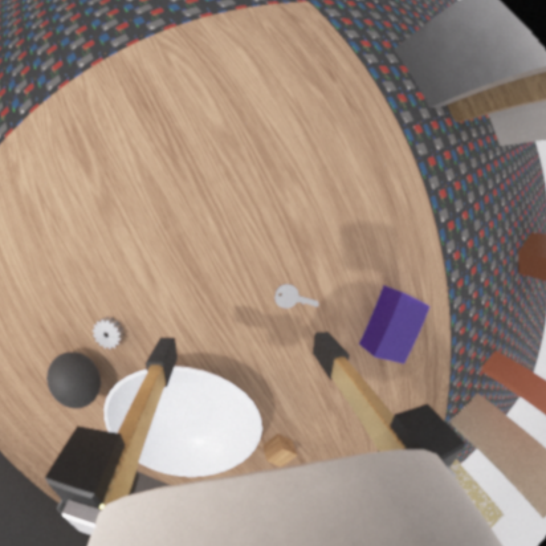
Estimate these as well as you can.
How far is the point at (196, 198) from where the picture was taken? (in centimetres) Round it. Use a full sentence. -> The z-distance from the camera to the point at (196, 198) is 22 centimeters.
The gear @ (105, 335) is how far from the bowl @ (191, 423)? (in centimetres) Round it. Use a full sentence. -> Taking depth into account, the bowl @ (191, 423) and the gear @ (105, 335) are 16 centimeters apart.
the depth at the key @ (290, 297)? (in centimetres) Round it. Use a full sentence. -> From where the picture was taken, the key @ (290, 297) is about 26 centimeters away.
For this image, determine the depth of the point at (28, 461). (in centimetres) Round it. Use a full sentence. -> The point at (28, 461) has a depth from the camera of 20 centimeters.
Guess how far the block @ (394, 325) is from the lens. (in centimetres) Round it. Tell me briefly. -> Measured from the camera, the block @ (394, 325) is 26 centimeters away.
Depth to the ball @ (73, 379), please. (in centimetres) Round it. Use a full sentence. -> The ball @ (73, 379) has a depth from the camera of 17 centimeters.
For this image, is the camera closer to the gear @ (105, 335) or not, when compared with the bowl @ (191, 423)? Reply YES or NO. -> YES
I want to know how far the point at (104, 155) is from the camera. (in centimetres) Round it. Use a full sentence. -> The distance between the camera and the point at (104, 155) comes out to 19 centimeters.
